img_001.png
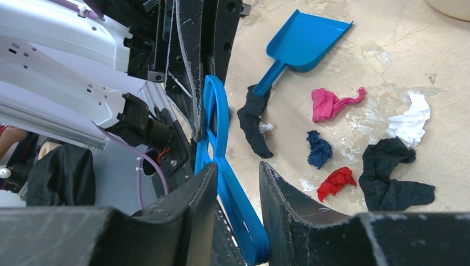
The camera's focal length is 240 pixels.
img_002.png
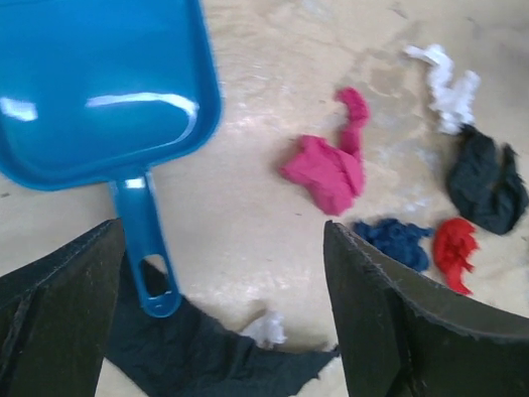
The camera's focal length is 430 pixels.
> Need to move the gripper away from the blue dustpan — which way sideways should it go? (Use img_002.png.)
right
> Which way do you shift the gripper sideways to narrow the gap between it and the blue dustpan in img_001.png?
right
